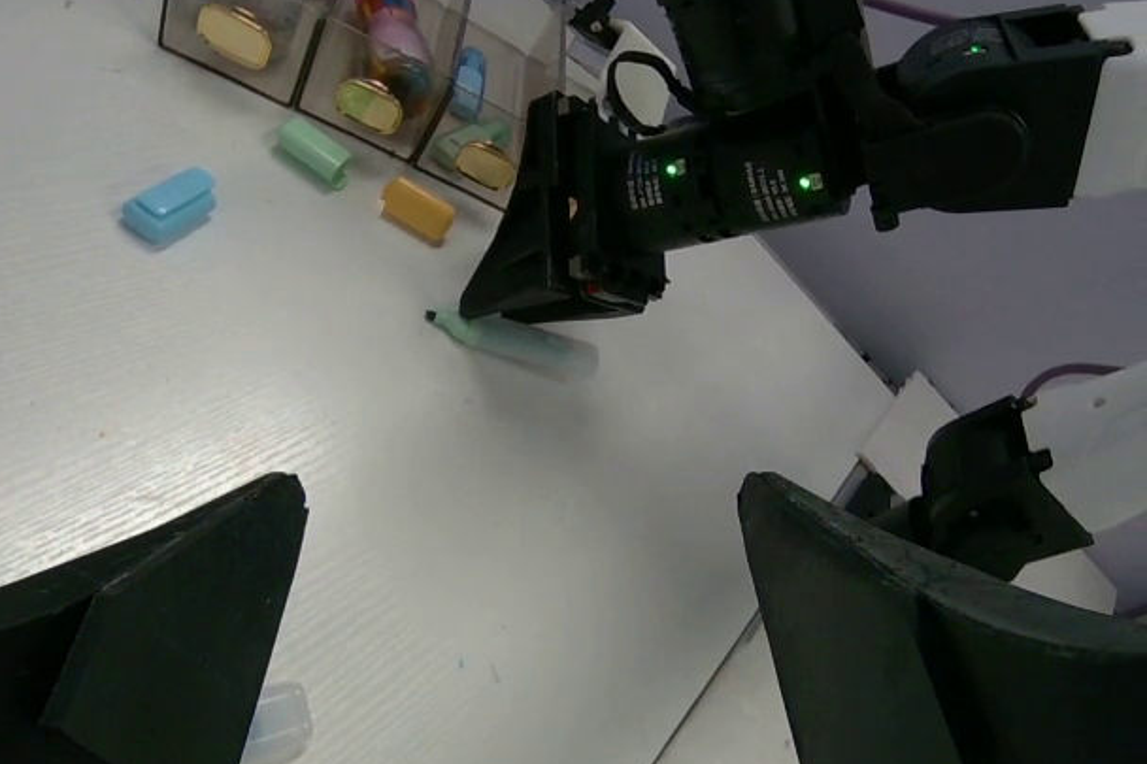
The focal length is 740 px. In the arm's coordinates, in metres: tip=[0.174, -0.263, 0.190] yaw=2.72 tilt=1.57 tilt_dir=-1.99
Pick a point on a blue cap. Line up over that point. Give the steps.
Blue cap: at (180, 202)
Spot straight below the gripper: (297, 712)
Offset right in the picture ≈ -0.105 m
Offset up in the picture ≈ 0.212 m
Picture right, in the arm's axes = (cos(yaw), sin(yaw)) = (cos(2.72), sin(2.72)) = (-0.912, 0.409)
Picture up, in the arm's axes = (-sin(yaw), cos(yaw)) = (-0.409, -0.912)
Move = offset right × picture right + offset up × picture up = -0.105 × (-0.912, 0.409) + 0.212 × (-0.409, -0.912) = (0.009, -0.236) m
Goal = tip + move = (0.174, -0.263) + (0.009, -0.236) = (0.183, -0.499) m
Length of the move = √(0.009² + (-0.236)²) = 0.236 m
Already lined up (within 0.02 m)? 0.236 ≥ 0.02, so no
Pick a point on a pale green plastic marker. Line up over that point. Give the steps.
Pale green plastic marker: at (563, 357)
Spot straight below the gripper: (297, 712)
Offset right in the picture ≈ 0.115 m
Offset up in the picture ≈ 0.227 m
Picture right, in the arm's axes = (cos(yaw), sin(yaw)) = (cos(2.72), sin(2.72)) = (-0.912, 0.409)
Picture up, in the arm's axes = (-sin(yaw), cos(yaw)) = (-0.409, -0.912)
Move = offset right × picture right + offset up × picture up = 0.115 × (-0.912, 0.409) + 0.227 × (-0.409, -0.912) = (-0.198, -0.160) m
Goal = tip + move = (0.174, -0.263) + (-0.198, -0.160) = (-0.024, -0.423) m
Length of the move = √((-0.198)² + (-0.160)²) = 0.255 m
Already lined up (within 0.02 m)? 0.255 ≥ 0.02, so no
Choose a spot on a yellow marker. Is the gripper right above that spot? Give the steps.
Yellow marker: at (412, 206)
Spot straight below the gripper: (297, 712)
Offset right in the picture ≈ 0.004 m
Offset up in the picture ≈ 0.287 m
Picture right, in the arm's axes = (cos(yaw), sin(yaw)) = (cos(2.72), sin(2.72)) = (-0.912, 0.409)
Picture up, in the arm's axes = (-sin(yaw), cos(yaw)) = (-0.409, -0.912)
Move = offset right × picture right + offset up × picture up = 0.004 × (-0.912, 0.409) + 0.287 × (-0.409, -0.912) = (-0.121, -0.260) m
Goal = tip + move = (0.174, -0.263) + (-0.121, -0.260) = (0.053, -0.523) m
Length of the move = √((-0.121)² + (-0.260)²) = 0.287 m
Lined up (within 0.02 m)? 0.287 ≥ 0.02, so no
